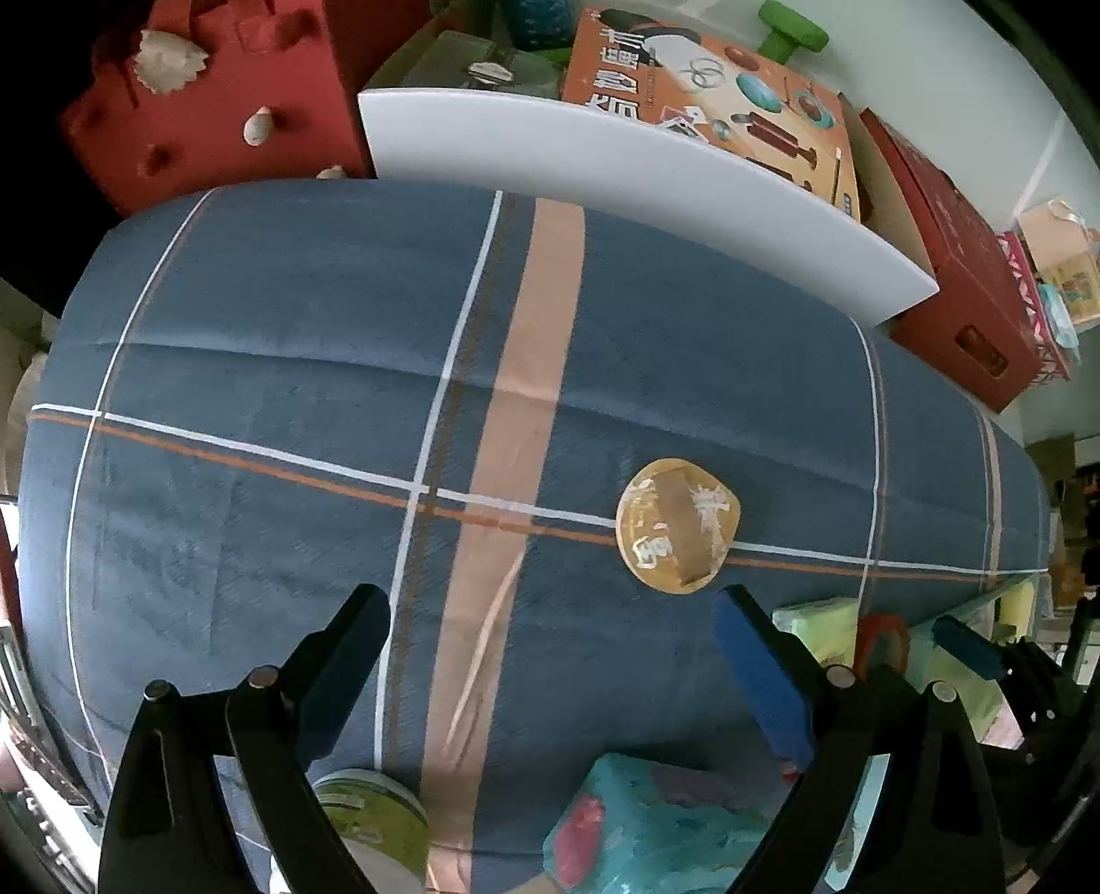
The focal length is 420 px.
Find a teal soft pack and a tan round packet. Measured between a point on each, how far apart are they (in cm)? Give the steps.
Teal soft pack: pixel (653, 824), depth ≈ 9.9 cm
Tan round packet: pixel (677, 527), depth ≈ 15.4 cm
Difference in the image plane ≈ 9.6 cm
Depth difference = 15.4 − 9.9 = 5.5 cm
Straight-line distance = √(difference in the image plane² + depth difference²) = √(9.6² + 5.5²) = 11.1 cm
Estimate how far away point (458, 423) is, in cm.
16.2
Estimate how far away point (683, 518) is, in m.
0.15
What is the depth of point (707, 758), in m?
0.16
